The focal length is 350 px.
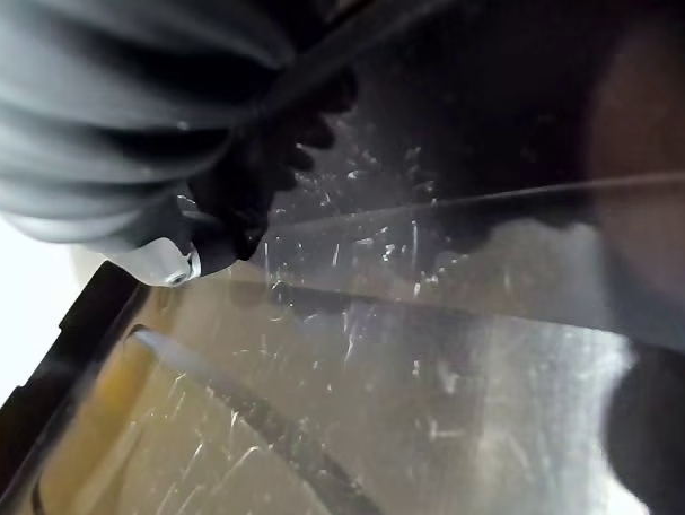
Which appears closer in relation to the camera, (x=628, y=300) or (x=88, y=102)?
(x=88, y=102)

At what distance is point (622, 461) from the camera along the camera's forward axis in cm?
7.1

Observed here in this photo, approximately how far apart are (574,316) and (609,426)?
0.077 ft

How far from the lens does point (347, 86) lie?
0.092 metres

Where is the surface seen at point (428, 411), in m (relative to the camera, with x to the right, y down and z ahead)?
(0.024, 0.043, 0.099)

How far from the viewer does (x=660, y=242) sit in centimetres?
8.0

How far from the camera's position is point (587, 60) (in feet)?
0.244

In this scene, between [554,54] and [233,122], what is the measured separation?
67 millimetres

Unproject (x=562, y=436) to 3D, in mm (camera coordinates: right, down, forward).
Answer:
(48, 39, 79)

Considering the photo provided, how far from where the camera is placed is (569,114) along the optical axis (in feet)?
0.276

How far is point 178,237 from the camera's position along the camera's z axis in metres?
0.109

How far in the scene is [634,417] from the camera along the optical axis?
0.072m

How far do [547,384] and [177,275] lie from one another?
0.108m

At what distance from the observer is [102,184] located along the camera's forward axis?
71 millimetres

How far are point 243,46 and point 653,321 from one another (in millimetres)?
96

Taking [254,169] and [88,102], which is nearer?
[88,102]

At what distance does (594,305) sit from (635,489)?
0.037m

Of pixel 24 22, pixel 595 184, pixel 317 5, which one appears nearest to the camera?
pixel 24 22

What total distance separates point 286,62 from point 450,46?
3.6 centimetres

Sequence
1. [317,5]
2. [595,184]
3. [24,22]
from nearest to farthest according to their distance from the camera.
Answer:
[24,22] → [317,5] → [595,184]

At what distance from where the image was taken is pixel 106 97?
2.25 inches

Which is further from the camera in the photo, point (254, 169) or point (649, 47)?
point (254, 169)

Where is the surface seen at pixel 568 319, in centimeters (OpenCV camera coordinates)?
(5.3, 1.5, 8.7)
